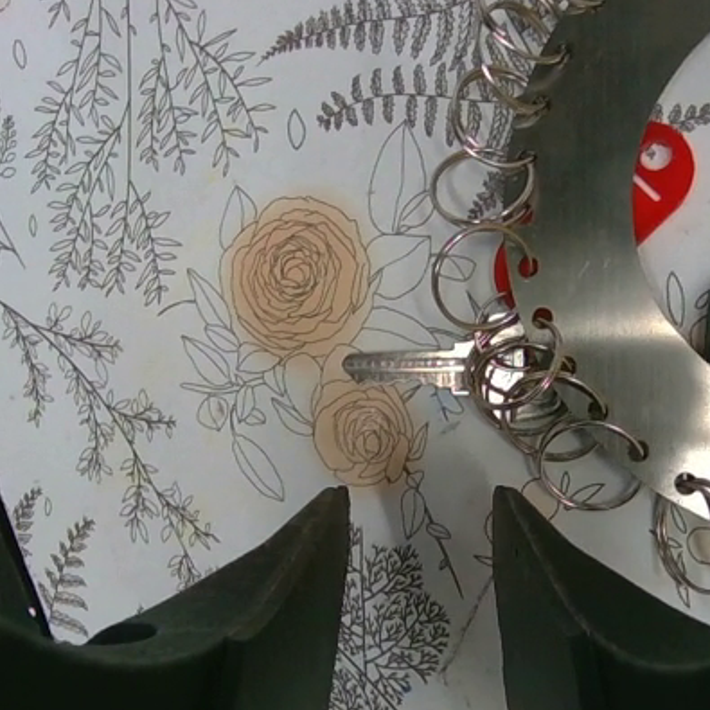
Could you tell me how far to the left or right the red tag at pixel (665, 168) is from the fingers?
Answer:
Right: 5.1 centimeters
Tell me how much farther the gripper must advance to line up with the red tag at pixel (665, 168).
Answer:
Approx. 5.1 centimeters
